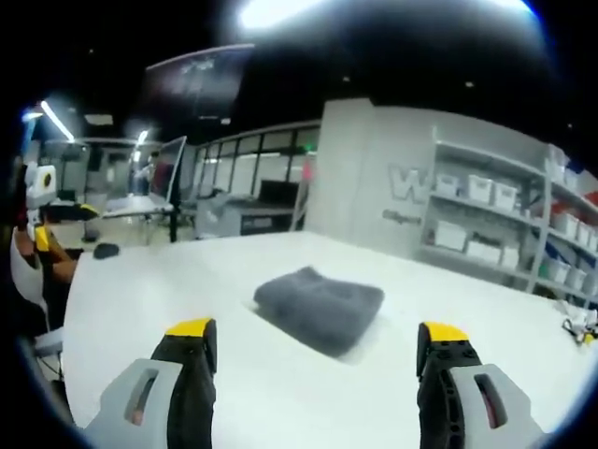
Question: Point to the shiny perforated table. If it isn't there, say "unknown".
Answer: unknown

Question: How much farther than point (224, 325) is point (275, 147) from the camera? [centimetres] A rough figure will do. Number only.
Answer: 379

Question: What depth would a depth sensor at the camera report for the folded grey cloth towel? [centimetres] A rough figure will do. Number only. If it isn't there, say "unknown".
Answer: 30

